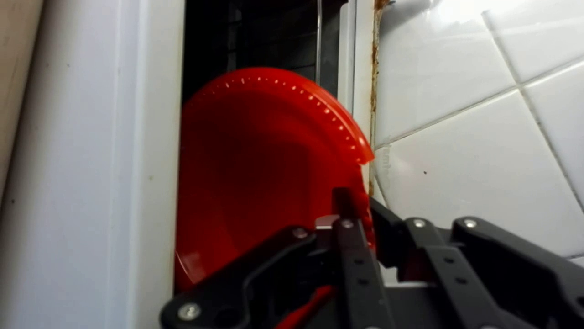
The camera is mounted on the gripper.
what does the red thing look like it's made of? shiny plastic
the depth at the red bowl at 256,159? 8.1 inches
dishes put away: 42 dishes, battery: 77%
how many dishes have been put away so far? 42 dishes have been put away.
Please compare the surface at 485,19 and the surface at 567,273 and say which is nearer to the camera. the surface at 567,273
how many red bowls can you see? there's one red bowl.
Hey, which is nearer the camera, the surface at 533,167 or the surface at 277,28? the surface at 533,167
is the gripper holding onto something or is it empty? holding something
